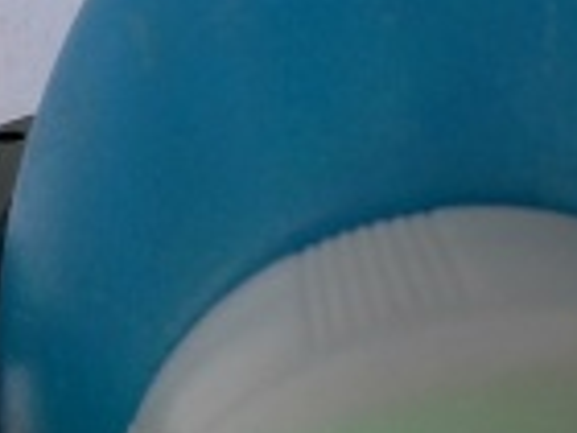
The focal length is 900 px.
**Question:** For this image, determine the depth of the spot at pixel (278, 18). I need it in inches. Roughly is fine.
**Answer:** 3 inches

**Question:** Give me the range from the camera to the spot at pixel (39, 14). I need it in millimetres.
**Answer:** 211 millimetres

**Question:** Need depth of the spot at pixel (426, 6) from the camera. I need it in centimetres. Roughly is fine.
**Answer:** 8 centimetres

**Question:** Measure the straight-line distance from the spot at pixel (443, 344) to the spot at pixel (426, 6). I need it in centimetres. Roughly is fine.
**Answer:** 3 centimetres

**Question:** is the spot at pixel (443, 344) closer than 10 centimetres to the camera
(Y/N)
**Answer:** Y

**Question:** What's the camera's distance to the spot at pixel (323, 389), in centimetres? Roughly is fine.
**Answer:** 6 centimetres

